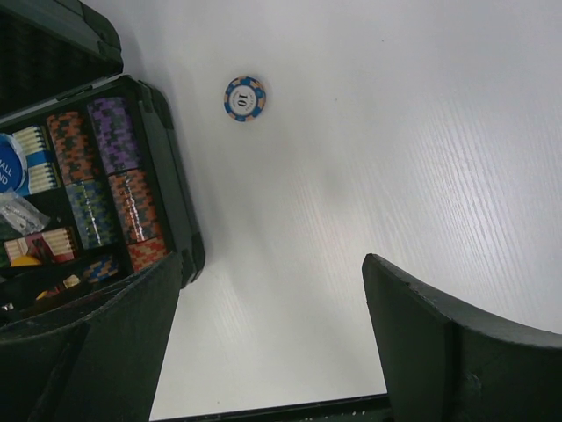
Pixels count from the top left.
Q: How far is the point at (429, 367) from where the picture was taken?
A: About 3.4 in.
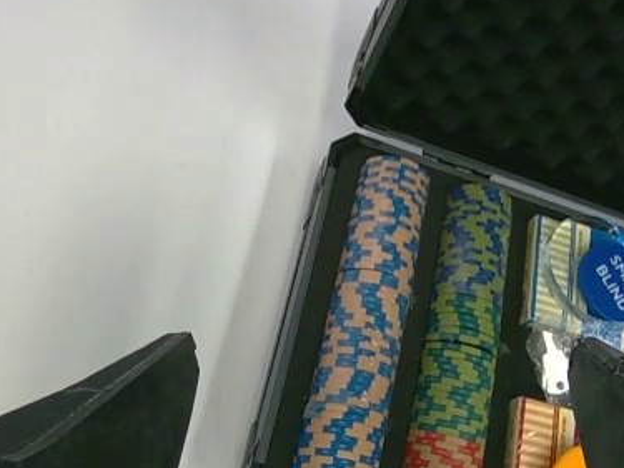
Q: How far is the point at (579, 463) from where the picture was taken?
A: About 11.5 in.
